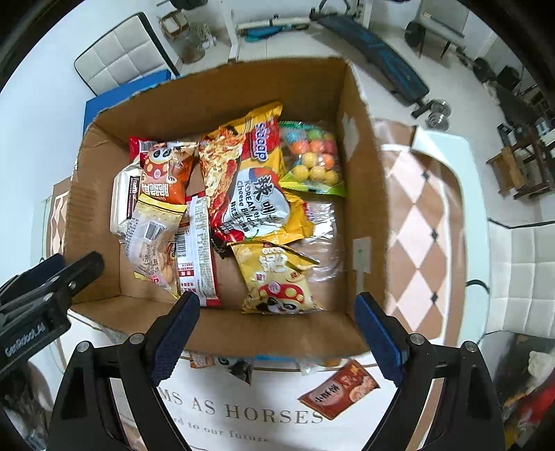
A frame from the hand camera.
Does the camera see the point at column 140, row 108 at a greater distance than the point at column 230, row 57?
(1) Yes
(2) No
(2) No
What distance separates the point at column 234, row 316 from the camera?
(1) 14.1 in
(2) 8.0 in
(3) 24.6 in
(2) 8.0 in
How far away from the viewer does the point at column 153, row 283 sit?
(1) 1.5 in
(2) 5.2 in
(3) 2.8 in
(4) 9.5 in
(4) 9.5 in
